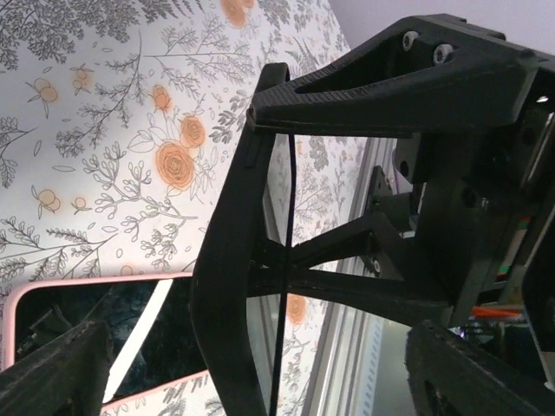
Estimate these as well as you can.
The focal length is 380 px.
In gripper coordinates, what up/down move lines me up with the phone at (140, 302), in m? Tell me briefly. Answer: It's 0.088 m down.
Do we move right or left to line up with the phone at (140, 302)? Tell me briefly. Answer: My answer: left.
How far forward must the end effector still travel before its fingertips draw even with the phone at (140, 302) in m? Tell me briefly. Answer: Still 0.122 m.
